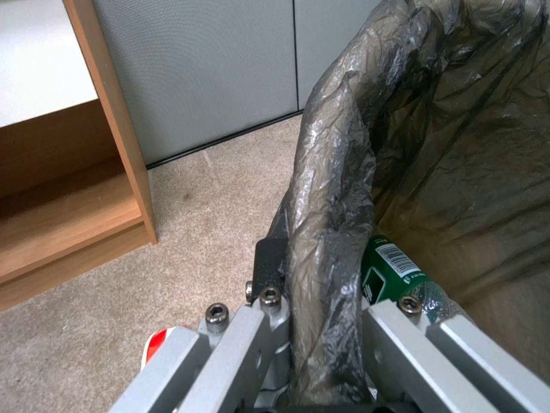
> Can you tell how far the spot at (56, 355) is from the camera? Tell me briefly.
Looks like 48.4 cm.
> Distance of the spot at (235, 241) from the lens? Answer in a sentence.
It's 61.0 cm away.
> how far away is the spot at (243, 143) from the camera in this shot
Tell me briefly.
Looks like 89.4 cm.
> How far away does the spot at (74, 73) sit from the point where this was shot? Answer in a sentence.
Its depth is about 44.8 cm.
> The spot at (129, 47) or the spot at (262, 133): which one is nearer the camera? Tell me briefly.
Looks like the spot at (129, 47).
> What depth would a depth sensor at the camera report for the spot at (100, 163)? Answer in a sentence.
The depth is 78.5 cm.
